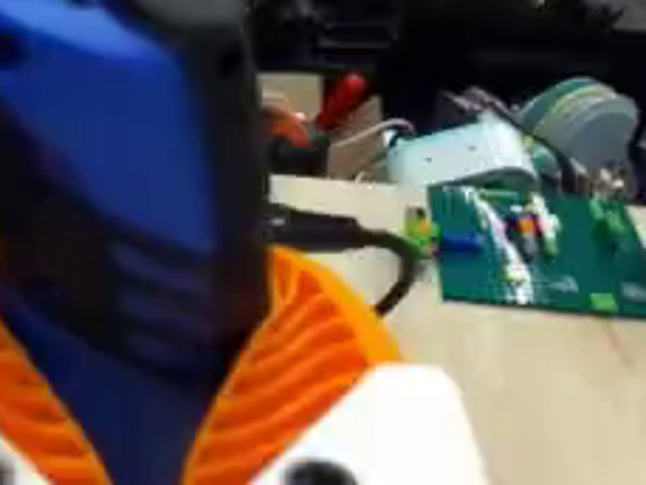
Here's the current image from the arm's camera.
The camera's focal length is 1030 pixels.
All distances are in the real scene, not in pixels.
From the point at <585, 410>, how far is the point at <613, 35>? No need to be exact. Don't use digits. one hundred eighty centimetres
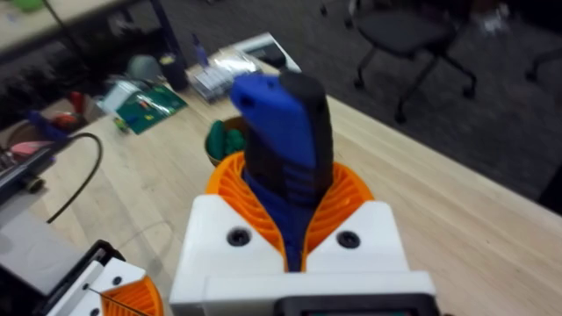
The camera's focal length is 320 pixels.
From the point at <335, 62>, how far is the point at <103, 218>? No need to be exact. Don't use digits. two hundred five centimetres
